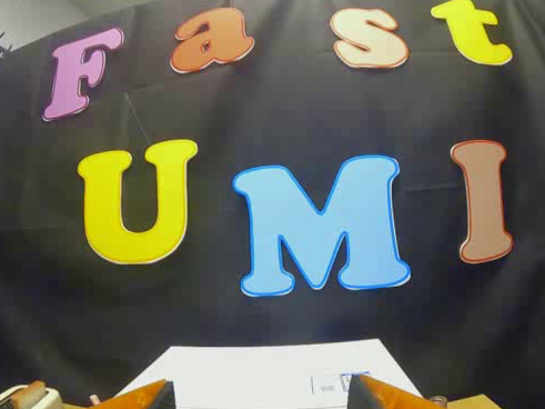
Input: In this image, is pixel (347,292) over 0.51 m away from the camera?
Output: Yes
Input: closer one? pixel (191,378) / pixel (524,100)
Output: Pixel (191,378)
Input: Along the viewing direction, how far away is pixel (111,112)? Use m.
Output: About 0.826 m
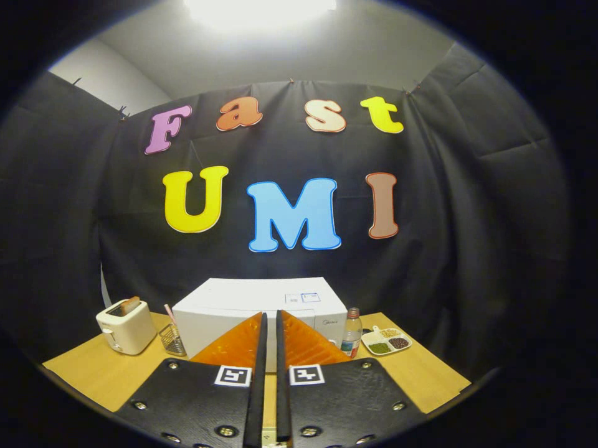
Input: In this image, is the white divided dish at pixel (387,341) over 0.23 m away from the camera?
Output: Yes
Input: closer one? pixel (354,160) / the white microwave at pixel (242,302)
Output: The white microwave at pixel (242,302)
Input: Along the viewing direction, how far away is the plastic bottle at pixel (352,333)? Use m.
Output: About 0.412 m
